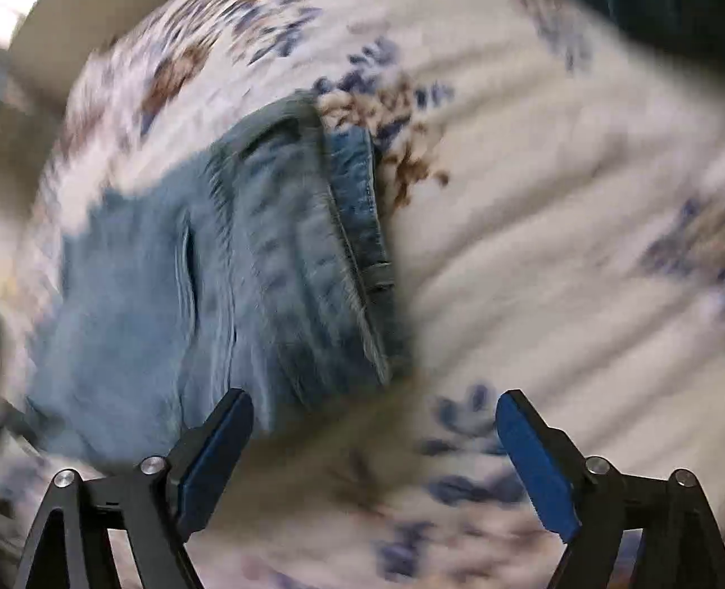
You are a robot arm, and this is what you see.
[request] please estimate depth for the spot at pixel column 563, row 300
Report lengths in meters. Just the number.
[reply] 0.177
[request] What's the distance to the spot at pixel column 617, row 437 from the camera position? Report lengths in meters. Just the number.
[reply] 0.146
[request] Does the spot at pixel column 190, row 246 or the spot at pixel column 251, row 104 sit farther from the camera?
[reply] spot at pixel column 251, row 104
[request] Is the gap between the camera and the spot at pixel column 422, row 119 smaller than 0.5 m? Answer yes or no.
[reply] yes
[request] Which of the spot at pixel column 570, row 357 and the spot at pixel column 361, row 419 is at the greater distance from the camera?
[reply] spot at pixel column 361, row 419
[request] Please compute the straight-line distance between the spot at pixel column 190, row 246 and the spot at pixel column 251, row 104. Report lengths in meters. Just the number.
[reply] 0.201
